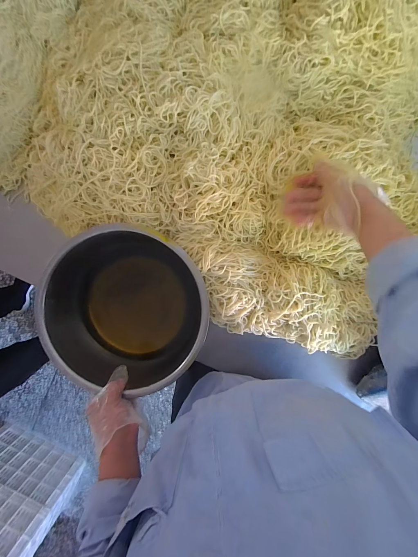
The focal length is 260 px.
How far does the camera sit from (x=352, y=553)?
0.167 metres

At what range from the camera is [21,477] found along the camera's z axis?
1.178m

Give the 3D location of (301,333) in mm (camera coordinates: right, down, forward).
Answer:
(176, 104, 486)

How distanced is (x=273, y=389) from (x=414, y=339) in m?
0.184

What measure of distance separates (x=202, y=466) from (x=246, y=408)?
87mm

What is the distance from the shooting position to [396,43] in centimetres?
40.6

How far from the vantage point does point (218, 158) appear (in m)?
0.446

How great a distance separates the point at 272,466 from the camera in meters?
0.235

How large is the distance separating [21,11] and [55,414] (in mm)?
1612

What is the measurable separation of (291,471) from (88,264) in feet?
1.487

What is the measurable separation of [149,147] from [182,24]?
231mm

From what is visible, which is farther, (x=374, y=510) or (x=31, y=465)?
(x=31, y=465)

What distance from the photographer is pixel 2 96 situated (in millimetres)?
468

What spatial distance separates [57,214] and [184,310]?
1.005 feet

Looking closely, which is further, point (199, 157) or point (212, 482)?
point (199, 157)

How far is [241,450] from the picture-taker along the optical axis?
25.7 centimetres

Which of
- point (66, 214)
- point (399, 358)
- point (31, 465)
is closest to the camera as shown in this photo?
point (399, 358)

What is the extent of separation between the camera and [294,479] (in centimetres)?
21.9

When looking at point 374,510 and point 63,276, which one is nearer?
point 374,510

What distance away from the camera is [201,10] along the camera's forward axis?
0.434 metres

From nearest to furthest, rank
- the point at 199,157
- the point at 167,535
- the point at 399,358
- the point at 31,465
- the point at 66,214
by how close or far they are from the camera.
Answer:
1. the point at 167,535
2. the point at 399,358
3. the point at 199,157
4. the point at 66,214
5. the point at 31,465

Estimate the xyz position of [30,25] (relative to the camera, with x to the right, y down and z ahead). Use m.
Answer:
(-0.329, -0.466, 0.469)

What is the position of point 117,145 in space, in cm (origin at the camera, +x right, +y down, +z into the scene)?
(-16.2, -23.6, 45.3)
